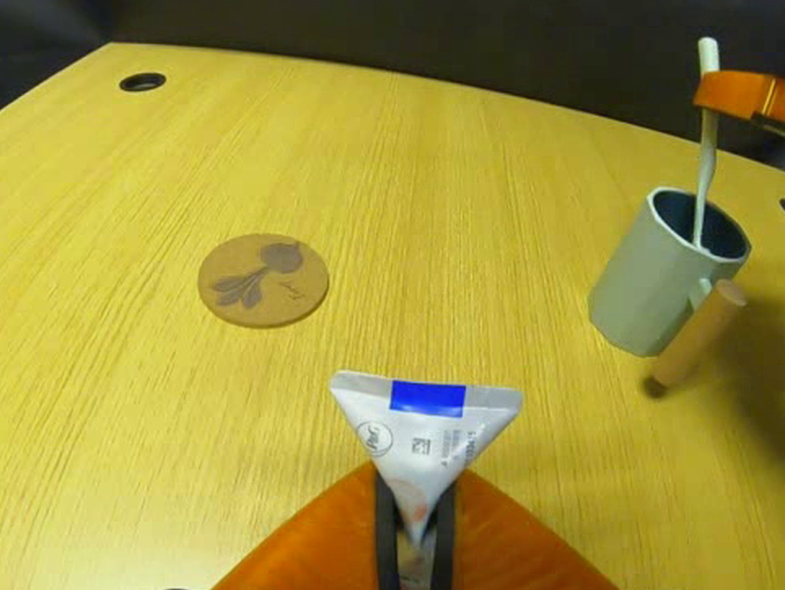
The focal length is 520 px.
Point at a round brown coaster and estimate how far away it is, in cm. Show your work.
Pixel: (263, 281)
Edges: (197, 281), (328, 281)
Size in the image = 328 - 197 = 131 px
Physical size ≈ 8.4 cm
Distance = focal length * physical size / size in the image = 520 * 8.4 / 131 = 33.3 cm
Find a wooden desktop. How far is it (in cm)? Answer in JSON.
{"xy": [35, 395], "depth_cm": 21.8}
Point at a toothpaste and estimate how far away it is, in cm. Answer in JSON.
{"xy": [425, 435], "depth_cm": 12.7}
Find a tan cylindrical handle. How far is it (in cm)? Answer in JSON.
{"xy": [697, 334], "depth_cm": 25.2}
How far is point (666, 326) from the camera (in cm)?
29.9
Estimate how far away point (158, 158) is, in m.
0.40
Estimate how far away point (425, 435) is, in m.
0.13
